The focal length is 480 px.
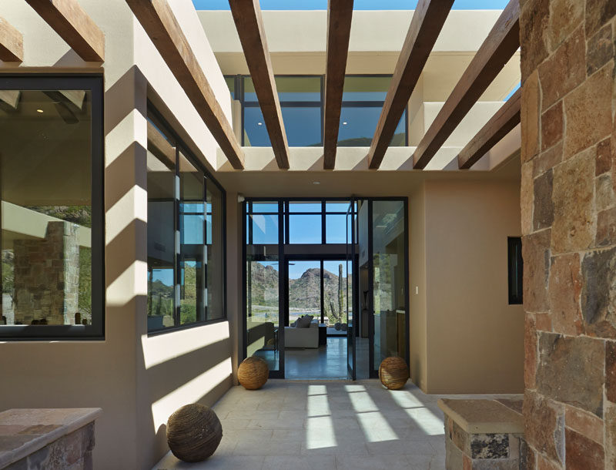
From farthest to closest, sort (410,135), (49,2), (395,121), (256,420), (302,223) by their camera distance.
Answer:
(302,223) → (410,135) → (256,420) → (395,121) → (49,2)

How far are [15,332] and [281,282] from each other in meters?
4.47

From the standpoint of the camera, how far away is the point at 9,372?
337cm

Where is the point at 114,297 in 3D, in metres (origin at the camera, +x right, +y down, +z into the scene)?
(-1.37, 0.44, 3.41)

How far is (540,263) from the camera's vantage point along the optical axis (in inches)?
79.5

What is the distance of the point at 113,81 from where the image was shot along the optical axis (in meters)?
3.53

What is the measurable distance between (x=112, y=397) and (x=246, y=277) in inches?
164

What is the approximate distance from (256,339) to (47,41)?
503 cm

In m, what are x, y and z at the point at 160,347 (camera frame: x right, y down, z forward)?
(-1.21, 0.93, 3.95)

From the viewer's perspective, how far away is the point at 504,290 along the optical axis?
643cm

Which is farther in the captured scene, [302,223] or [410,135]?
[302,223]

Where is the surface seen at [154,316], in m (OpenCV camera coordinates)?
(-1.29, 0.68, 4.04)

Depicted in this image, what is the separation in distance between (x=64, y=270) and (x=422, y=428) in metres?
3.54

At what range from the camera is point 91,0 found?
3.50m

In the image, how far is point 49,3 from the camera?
2.68 m

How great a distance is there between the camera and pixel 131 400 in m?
3.37

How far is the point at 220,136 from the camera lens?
15.1 feet

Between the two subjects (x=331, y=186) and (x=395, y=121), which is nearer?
(x=395, y=121)

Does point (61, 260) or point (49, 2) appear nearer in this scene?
point (49, 2)

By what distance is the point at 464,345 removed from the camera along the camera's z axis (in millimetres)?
6359

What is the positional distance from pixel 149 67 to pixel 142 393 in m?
2.51

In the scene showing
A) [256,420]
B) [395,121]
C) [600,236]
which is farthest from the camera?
[256,420]

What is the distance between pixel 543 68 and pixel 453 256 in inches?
183
